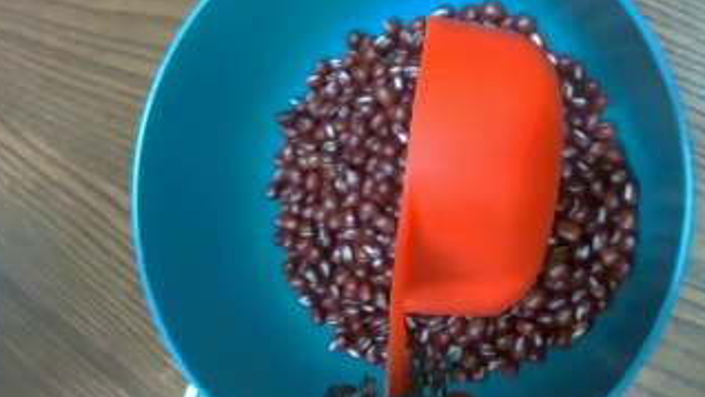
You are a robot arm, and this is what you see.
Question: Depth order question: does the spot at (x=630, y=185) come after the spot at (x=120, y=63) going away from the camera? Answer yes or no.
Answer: no

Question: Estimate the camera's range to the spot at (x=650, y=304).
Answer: 7.1 inches

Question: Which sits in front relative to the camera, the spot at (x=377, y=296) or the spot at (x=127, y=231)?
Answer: the spot at (x=377, y=296)

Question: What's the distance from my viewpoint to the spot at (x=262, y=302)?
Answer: 10.3 inches

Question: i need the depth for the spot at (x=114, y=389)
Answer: 14.4 inches

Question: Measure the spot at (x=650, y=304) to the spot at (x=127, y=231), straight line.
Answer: 10.3 inches

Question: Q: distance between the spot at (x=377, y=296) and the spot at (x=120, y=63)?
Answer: 8.0 inches

